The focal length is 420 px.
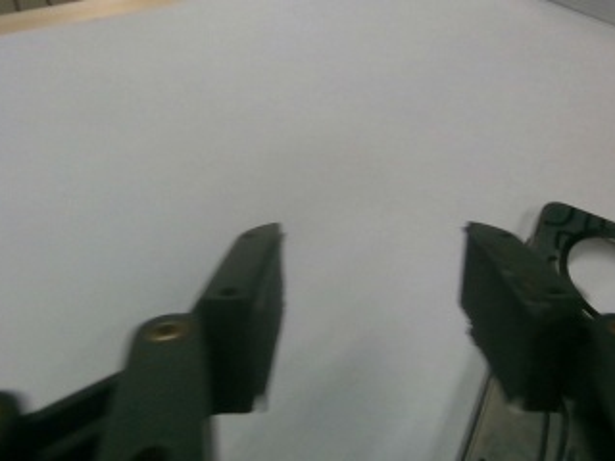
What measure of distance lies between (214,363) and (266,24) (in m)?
0.323

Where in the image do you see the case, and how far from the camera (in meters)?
(598, 229), 0.182 meters

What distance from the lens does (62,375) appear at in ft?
0.496

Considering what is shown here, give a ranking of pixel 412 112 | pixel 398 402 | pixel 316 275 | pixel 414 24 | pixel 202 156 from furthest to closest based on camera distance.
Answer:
1. pixel 414 24
2. pixel 412 112
3. pixel 202 156
4. pixel 316 275
5. pixel 398 402

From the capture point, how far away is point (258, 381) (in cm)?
7.8

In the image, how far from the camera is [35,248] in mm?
187

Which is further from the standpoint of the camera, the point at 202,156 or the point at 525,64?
the point at 525,64

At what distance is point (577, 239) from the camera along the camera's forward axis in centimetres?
17.7

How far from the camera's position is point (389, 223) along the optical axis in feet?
0.647

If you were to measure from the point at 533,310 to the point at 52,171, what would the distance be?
0.230 m

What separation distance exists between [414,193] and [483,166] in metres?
0.048

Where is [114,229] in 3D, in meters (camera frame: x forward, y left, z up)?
(0.195, 0.087, 0.000)

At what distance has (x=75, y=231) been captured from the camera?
194mm

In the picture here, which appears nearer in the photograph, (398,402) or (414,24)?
(398,402)

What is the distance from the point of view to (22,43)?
305 mm

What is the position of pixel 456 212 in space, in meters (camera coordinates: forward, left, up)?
(0.202, -0.074, 0.009)

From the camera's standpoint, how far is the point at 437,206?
205 millimetres

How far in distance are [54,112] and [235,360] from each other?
24.2 centimetres
